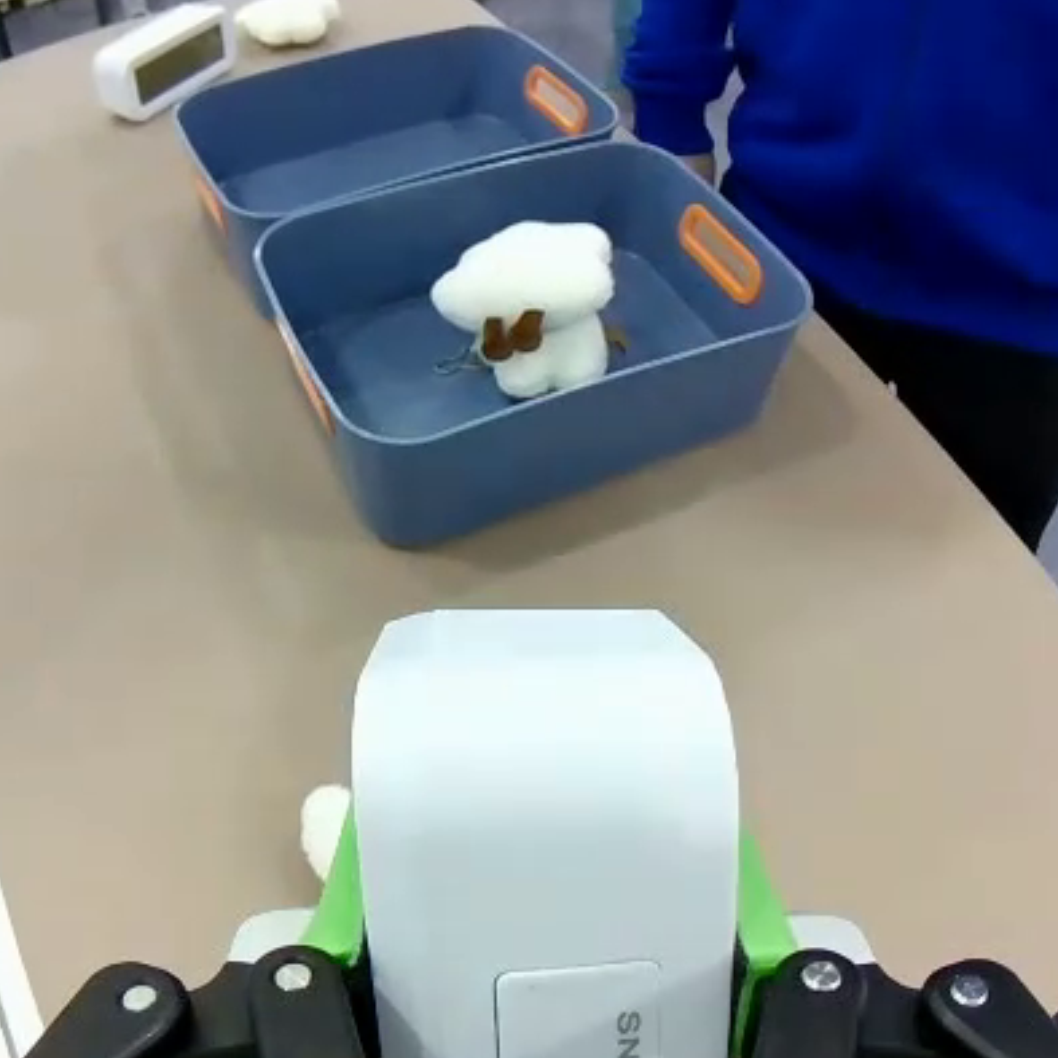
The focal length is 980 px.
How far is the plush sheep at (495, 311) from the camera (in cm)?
53.6
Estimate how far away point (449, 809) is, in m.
0.11
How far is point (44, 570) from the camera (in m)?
0.50
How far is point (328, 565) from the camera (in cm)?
51.1
